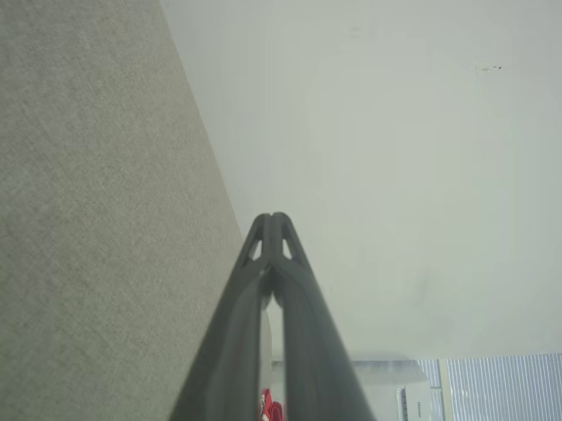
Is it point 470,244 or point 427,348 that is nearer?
point 470,244

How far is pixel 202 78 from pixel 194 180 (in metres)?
0.335

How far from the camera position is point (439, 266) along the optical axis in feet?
2.858

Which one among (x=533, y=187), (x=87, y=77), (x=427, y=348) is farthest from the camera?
(x=427, y=348)

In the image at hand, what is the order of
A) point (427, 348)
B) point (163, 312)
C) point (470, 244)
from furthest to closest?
point (427, 348), point (470, 244), point (163, 312)

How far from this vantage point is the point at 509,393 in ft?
4.116

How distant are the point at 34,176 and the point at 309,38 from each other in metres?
0.510

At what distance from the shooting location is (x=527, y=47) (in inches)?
19.95

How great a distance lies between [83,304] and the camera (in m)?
0.173

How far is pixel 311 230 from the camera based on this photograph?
2.641 ft

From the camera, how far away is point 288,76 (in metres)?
0.559

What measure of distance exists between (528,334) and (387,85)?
108.6 cm

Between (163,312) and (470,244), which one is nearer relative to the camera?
(163,312)

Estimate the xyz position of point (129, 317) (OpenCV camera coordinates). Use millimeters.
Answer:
(-110, 78, 210)

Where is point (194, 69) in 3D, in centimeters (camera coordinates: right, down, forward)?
(-17.2, -28.1, 55.7)

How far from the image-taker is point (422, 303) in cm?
98.4

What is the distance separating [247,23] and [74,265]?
0.508 meters

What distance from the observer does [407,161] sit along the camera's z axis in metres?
0.664

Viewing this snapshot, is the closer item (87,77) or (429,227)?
(87,77)

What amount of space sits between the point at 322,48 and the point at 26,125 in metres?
0.508

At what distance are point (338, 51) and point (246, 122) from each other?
232 mm

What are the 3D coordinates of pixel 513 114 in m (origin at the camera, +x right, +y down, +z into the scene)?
(0.495, -0.204, 0.588)

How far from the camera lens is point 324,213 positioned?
2.516 ft
